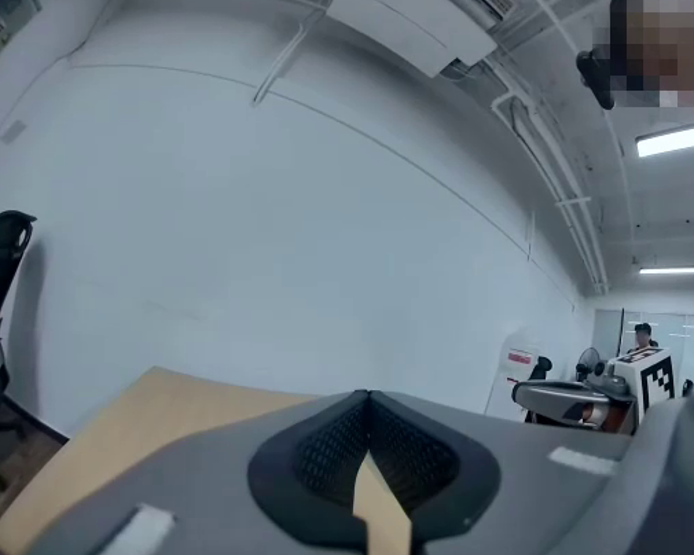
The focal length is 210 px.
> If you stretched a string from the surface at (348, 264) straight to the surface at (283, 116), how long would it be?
about 31.9 in
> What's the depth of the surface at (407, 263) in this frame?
about 43.3 in
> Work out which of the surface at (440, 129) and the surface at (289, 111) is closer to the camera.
the surface at (289, 111)
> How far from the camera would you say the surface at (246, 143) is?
about 32.2 in
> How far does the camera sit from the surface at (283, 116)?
about 34.7 in
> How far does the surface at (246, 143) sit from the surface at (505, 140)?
about 97.9 in
